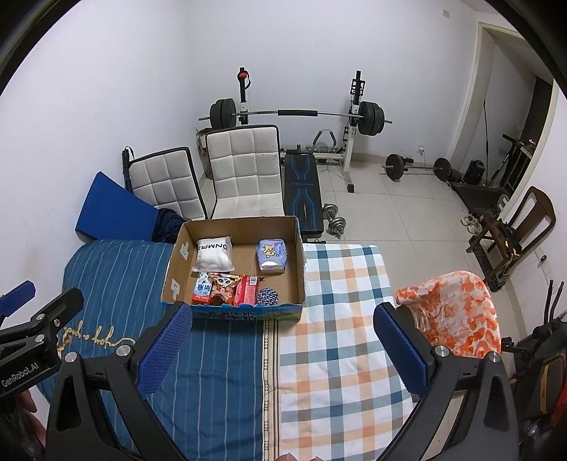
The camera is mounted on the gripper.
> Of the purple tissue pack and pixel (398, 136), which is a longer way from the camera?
pixel (398, 136)
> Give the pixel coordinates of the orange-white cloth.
(456, 312)
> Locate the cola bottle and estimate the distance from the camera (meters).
I can't spot any cola bottle.
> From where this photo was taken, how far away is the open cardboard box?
0.558 metres
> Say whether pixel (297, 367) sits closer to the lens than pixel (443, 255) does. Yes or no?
yes
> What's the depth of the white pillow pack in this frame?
0.593 metres
